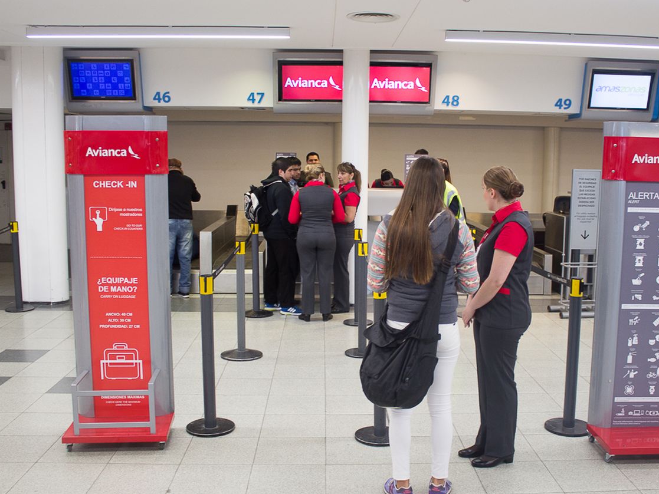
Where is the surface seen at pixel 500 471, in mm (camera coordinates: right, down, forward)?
(954, 1255, 3779)

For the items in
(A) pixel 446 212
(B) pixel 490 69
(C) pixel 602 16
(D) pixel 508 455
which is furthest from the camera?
(B) pixel 490 69

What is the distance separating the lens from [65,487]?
368cm

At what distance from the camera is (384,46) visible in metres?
7.50

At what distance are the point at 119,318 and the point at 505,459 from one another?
2.42m

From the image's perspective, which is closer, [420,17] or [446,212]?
[446,212]

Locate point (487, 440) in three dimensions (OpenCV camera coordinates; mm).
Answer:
(893, 1098, 3830)

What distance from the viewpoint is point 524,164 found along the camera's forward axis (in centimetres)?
1264

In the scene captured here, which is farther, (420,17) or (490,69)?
(490,69)

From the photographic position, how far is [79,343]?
13.7 feet

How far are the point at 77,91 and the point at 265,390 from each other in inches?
187

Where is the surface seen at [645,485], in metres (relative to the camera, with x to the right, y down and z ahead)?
(1.70, 1.28, 3.60)

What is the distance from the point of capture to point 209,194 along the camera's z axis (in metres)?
12.5

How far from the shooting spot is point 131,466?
3.92 m

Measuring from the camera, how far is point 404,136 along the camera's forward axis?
12475 millimetres

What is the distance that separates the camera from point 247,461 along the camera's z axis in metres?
3.96

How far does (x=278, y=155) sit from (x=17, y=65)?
10.8 feet

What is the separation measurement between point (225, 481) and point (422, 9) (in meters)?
4.08

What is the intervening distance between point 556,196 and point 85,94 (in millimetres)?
8407

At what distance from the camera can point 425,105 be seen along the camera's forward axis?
311 inches

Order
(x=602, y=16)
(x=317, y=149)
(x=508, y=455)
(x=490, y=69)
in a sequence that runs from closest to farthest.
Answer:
(x=508, y=455), (x=602, y=16), (x=490, y=69), (x=317, y=149)

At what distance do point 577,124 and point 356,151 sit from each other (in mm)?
5843

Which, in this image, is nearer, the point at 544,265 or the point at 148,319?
the point at 148,319
